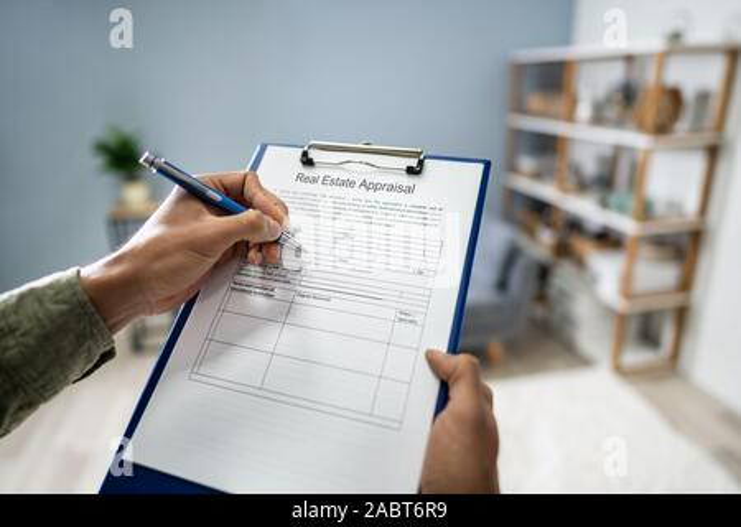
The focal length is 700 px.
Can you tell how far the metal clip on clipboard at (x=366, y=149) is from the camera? The camera is 56.7 cm from the metal clip on clipboard at (x=366, y=149).
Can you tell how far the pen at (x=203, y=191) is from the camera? The camera is 54.0 cm from the pen at (x=203, y=191).
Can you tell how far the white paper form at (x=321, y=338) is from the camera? The camera is 50.7 cm from the white paper form at (x=321, y=338).
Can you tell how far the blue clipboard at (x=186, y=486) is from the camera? The camera is 47.6 cm from the blue clipboard at (x=186, y=486).
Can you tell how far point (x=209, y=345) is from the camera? The camera is 52.3 cm from point (x=209, y=345).
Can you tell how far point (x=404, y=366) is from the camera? The camera is 48.8 cm from point (x=404, y=366).
